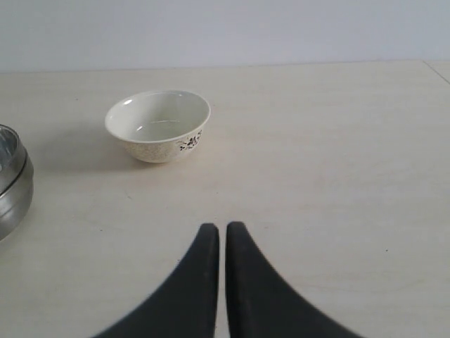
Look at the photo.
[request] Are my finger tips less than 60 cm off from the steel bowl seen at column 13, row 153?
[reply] Yes.
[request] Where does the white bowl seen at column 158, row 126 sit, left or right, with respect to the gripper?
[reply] For the white bowl seen at column 158, row 126, it's left.
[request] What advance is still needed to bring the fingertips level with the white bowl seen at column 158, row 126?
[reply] 35.5 cm forward.
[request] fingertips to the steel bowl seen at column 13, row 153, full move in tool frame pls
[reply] It's 19.6 cm left, 4.2 cm down and 21.0 cm forward in the gripper's frame.
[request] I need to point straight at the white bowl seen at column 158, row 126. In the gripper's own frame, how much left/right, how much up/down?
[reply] You'd move 8.5 cm left and 5.6 cm down.
